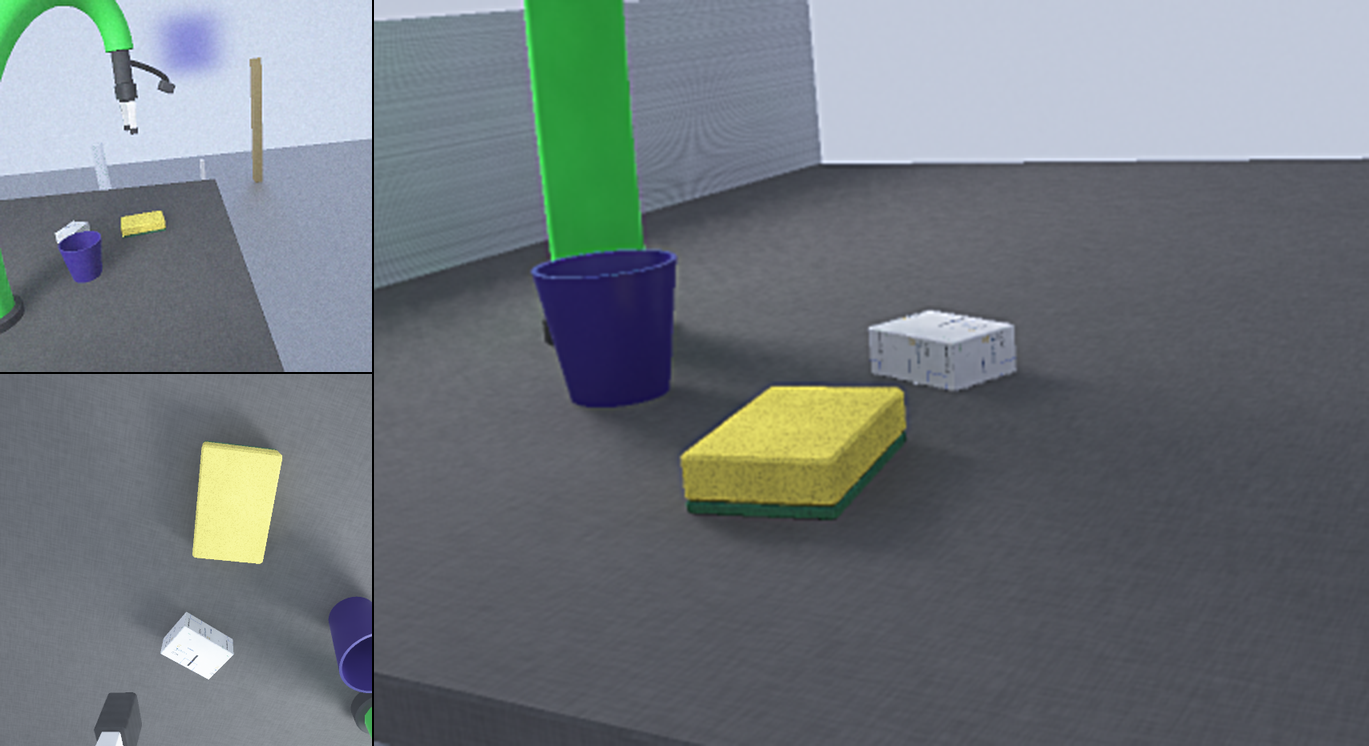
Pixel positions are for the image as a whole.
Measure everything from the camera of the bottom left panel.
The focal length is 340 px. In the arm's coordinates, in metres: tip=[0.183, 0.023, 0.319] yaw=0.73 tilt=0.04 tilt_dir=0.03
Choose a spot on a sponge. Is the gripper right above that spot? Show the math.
Sponge: pixel (235, 501)
Where the gripper would land: (232, 503)
Offset right in the image ≈ 0.003 m
Offset up in the image ≈ 0.002 m
Image right, in the arm's axes = (cos(yaw), sin(yaw)) = (cos(0.73), sin(0.73)) = (0.745, 0.667)
Image up, in the arm's axes = (-sin(yaw), cos(yaw)) = (-0.667, 0.745)
Move = offset right × image right + offset up × image up = 0.003 × (0.745, 0.667) + 0.002 × (-0.667, 0.745) = (0.001, 0.003) m
New position = tip + move = (0.183, 0.023) + (0.001, 0.003) = (0.184, 0.026) m
Length of the move = √(0.001² + 0.003²) = 0.003 m
Lined up (within 0.02 m)? 0.003 < 0.02, so yes
